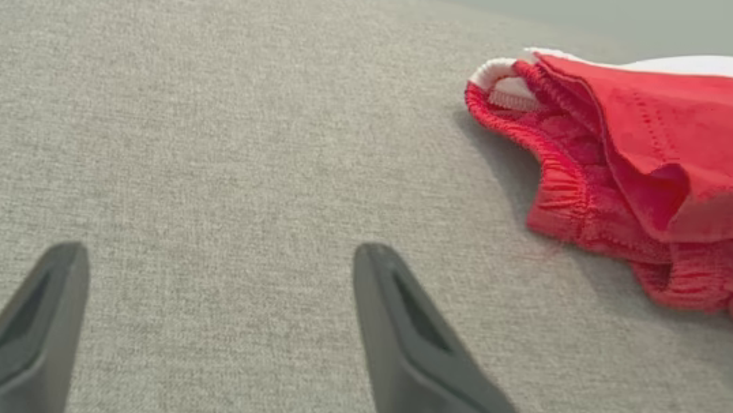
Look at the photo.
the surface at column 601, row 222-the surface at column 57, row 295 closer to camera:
the surface at column 57, row 295
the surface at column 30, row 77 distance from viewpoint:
10 inches
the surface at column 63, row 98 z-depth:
10 inches
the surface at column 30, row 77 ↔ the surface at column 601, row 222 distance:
9 inches
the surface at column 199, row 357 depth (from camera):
7 inches
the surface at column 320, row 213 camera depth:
10 inches
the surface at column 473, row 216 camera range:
11 inches
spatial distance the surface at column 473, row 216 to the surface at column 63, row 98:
7 inches
